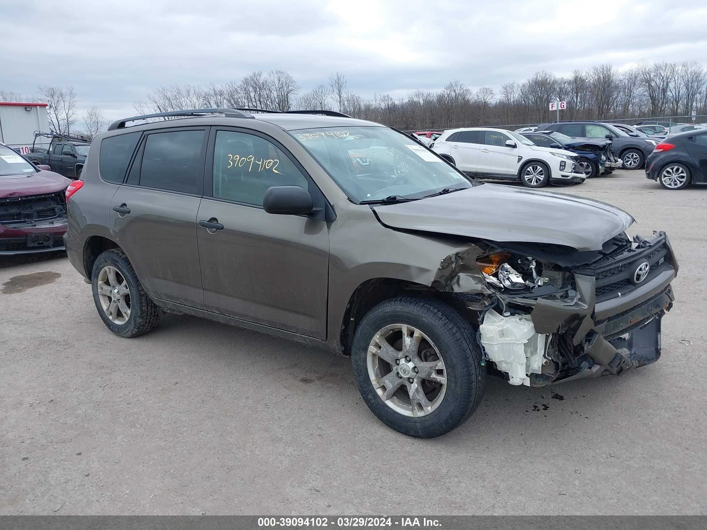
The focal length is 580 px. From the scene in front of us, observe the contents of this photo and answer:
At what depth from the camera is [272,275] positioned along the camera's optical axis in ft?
12.7

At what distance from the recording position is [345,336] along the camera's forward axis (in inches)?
147

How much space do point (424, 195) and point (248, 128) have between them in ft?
4.40

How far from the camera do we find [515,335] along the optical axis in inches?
118

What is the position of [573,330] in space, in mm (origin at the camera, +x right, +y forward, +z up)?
(1151, 3008, -342)

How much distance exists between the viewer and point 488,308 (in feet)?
10.2

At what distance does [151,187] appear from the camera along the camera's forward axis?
15.4 feet

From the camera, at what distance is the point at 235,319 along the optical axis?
424 cm

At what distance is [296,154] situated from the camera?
3830mm

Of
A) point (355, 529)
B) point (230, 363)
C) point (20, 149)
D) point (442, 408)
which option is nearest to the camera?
point (355, 529)

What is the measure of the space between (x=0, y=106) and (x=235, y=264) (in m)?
28.8

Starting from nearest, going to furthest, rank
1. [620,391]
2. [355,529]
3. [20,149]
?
[355,529], [620,391], [20,149]

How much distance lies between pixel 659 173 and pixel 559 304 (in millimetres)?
13172

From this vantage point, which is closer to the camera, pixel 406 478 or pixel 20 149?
pixel 406 478

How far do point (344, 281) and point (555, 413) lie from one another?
1.58 meters

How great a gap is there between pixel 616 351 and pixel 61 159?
18493 millimetres

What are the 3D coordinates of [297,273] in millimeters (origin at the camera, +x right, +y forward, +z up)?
(-365, 3742, -54)

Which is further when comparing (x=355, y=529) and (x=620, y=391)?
(x=620, y=391)

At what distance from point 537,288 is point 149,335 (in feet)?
12.0

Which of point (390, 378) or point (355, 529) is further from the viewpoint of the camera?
point (390, 378)

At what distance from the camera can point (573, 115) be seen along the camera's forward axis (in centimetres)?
5253

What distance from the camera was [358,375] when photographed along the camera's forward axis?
3582 mm

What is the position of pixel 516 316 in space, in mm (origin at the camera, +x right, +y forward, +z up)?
(865, 3059, -274)
